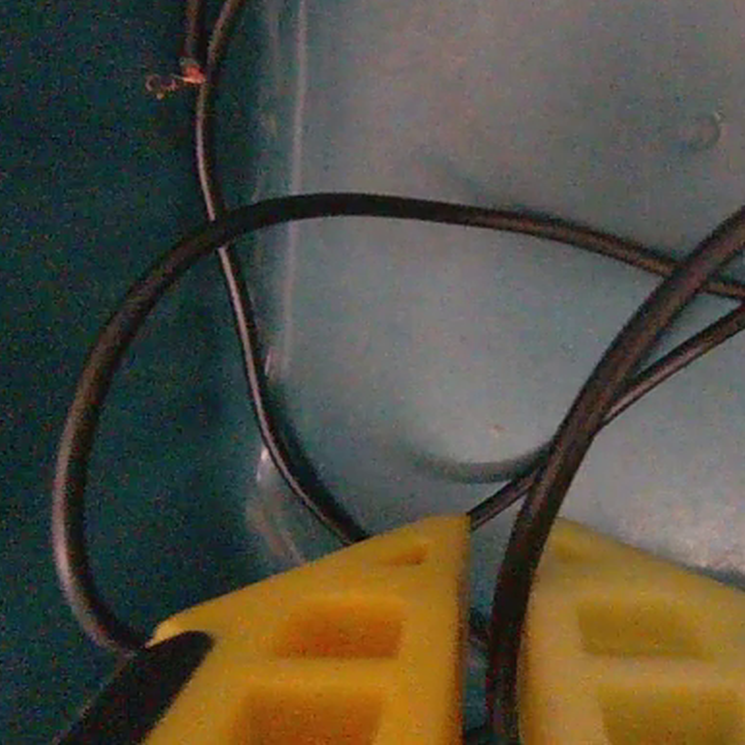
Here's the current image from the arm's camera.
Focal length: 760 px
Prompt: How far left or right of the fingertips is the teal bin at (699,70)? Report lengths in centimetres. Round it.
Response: Probably 3 centimeters right.

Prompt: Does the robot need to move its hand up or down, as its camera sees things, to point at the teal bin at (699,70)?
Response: I'd say up.

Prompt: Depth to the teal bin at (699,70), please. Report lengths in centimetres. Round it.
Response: The camera is 11 centimeters from the teal bin at (699,70).

